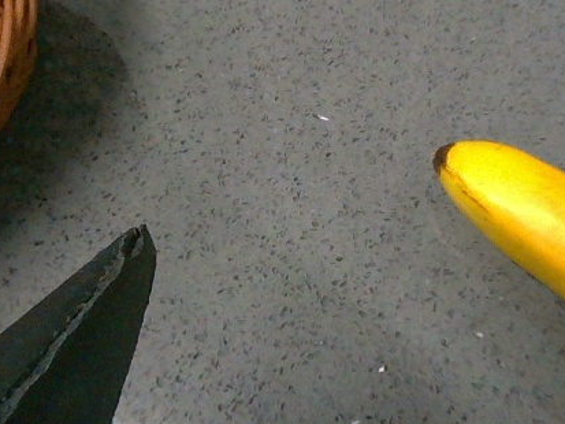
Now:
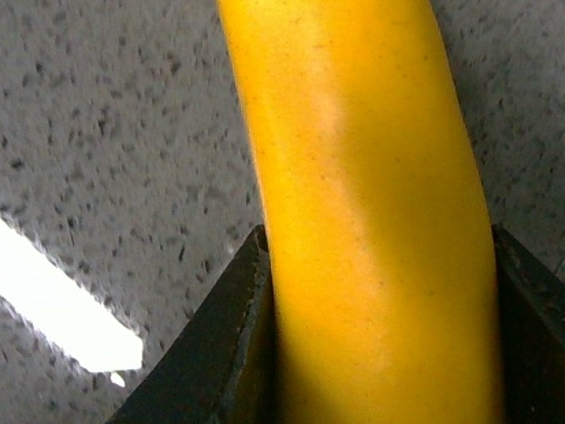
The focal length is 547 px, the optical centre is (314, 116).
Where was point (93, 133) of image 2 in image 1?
[377, 240]
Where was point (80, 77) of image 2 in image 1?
[366, 210]
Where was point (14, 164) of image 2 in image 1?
[337, 258]
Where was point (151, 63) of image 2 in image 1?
[403, 201]
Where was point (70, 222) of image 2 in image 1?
[371, 289]
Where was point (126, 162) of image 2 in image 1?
[397, 255]
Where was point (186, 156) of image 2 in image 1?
[430, 251]
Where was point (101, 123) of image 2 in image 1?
[381, 235]
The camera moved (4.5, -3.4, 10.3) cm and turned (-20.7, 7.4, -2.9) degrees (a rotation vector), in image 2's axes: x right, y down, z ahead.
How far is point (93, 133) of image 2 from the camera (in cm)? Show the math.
Match in image 1: (377, 240)
Lens distortion: small
Corrected for the turn = (377, 240) rotated by (20.7, -7.4, 2.9) degrees = (304, 41)
Disparity in x = 304 - 93 = 211 px
Pixels from centre = 304 - 314 = -10 px
Depth = (focal length · move right - pixels from centre · move ahead) / disparity = (547 · 4.5 - (-10) · 10.3) / 211 = (2461.5 - (-103)) / 211 = 2564.5 / 211 = 12.2 cm
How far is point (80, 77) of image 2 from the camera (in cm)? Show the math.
Match in image 1: (366, 210)
Lens distortion: small
Corrected for the turn = (366, 210) rotated by (20.7, -7.4, 2.9) degrees = (295, 11)
Disparity in x = 295 - 80 = 215 px
Pixels from centre = 295 - 314 = -19 px
Depth = (focal length · move right - pixels from centre · move ahead) / disparity = (547 · 4.5 - (-19) · 10.3) / 215 = (2461.5 - (-195.7)) / 215 = 2657.2 / 215 = 12.4 cm
